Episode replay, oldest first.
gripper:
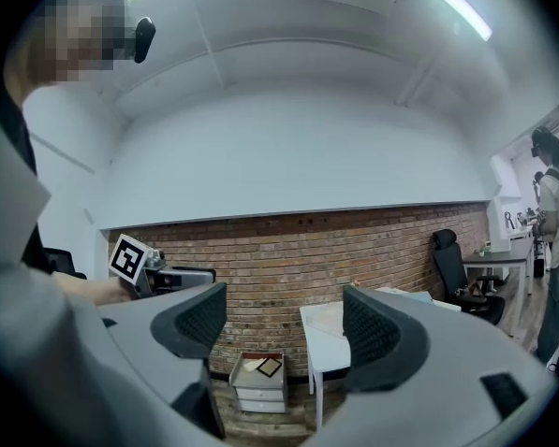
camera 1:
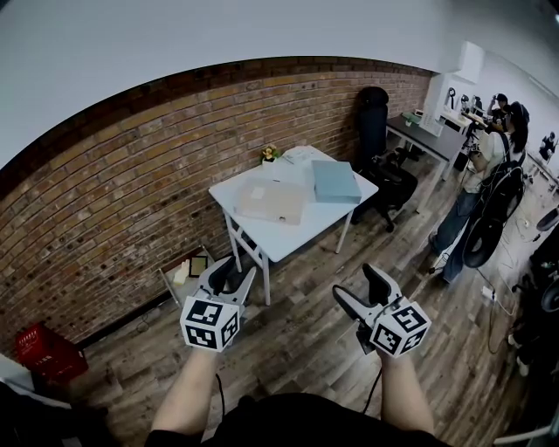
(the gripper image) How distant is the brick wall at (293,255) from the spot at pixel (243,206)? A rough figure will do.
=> 499 mm.
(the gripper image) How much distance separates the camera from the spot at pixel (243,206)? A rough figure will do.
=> 951 mm.
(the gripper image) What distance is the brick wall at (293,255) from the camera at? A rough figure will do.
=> 1016 mm.
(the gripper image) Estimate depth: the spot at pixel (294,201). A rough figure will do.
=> 940 mm.
